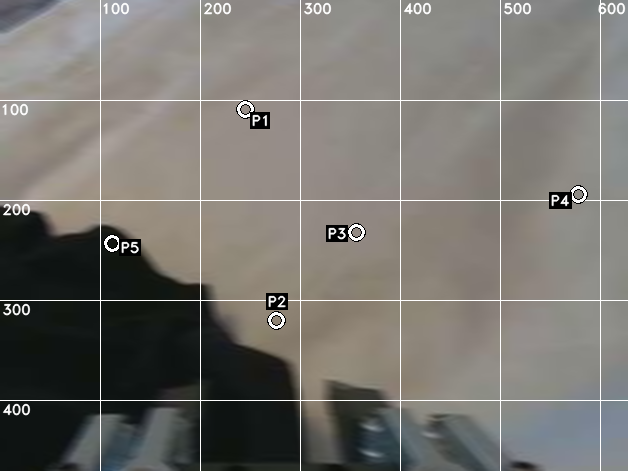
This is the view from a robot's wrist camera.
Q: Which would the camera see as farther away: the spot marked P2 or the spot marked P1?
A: The spot marked P1.
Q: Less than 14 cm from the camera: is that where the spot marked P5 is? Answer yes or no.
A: no
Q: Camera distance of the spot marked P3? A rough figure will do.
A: Roughly 32 cm from the viewpoint.
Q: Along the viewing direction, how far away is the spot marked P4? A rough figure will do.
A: The depth is 31 cm.
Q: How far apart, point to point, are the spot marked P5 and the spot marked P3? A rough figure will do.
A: Just about 11 cm.
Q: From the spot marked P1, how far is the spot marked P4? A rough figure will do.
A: I get 22 cm.
